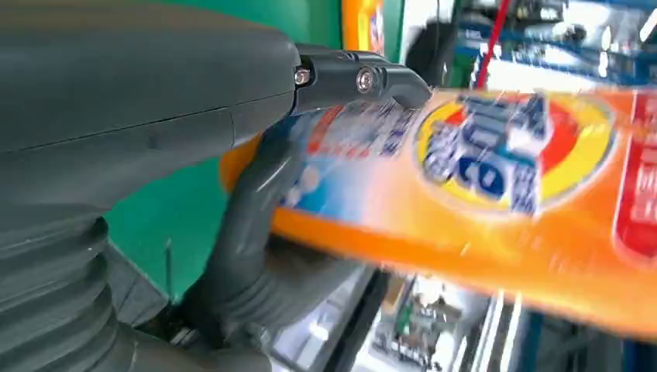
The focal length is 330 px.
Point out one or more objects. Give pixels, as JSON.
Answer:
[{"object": "printed label", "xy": [495, 147]}]

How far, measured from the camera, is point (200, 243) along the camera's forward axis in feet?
1.333
